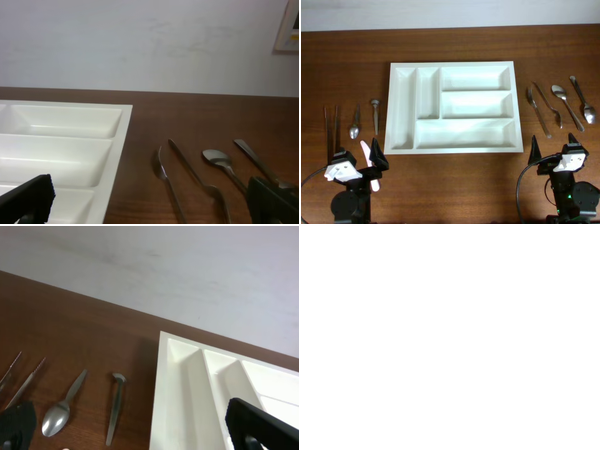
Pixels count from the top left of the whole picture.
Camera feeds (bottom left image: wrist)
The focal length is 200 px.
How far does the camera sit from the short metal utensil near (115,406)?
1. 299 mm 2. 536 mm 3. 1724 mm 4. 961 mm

1

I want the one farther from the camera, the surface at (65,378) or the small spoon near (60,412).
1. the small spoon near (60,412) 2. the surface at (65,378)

2

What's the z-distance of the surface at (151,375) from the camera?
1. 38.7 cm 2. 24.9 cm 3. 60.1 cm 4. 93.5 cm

1

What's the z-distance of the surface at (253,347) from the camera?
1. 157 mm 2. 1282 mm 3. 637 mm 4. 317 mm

3

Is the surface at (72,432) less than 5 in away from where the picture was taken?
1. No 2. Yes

1

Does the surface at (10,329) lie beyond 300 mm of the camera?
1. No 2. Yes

2

